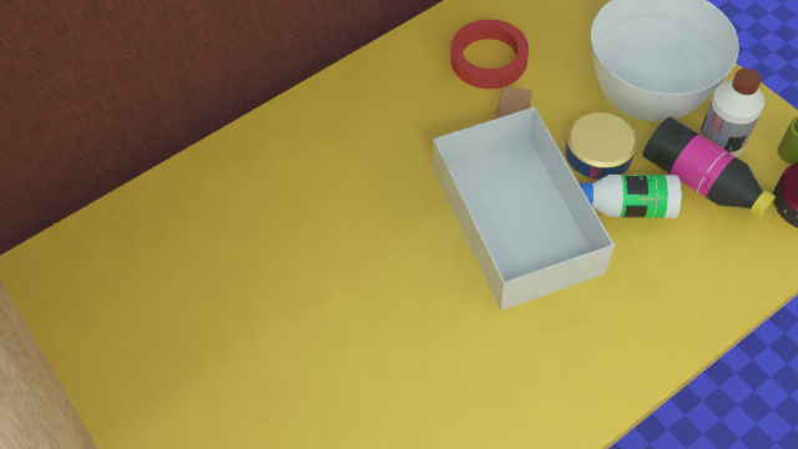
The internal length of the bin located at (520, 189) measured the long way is 0.21 m.
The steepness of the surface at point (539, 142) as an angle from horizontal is 89°.
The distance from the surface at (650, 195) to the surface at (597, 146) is 0.10 m.
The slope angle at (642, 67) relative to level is 0°.
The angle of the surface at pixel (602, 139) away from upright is 90°.
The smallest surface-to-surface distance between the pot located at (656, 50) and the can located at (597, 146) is 0.02 m.
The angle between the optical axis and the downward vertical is 32°.
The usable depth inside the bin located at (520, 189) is 0.06 m.
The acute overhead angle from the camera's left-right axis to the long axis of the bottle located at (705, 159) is 43°.
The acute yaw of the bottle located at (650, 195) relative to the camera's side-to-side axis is 3°.
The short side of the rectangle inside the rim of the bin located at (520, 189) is 0.13 m.
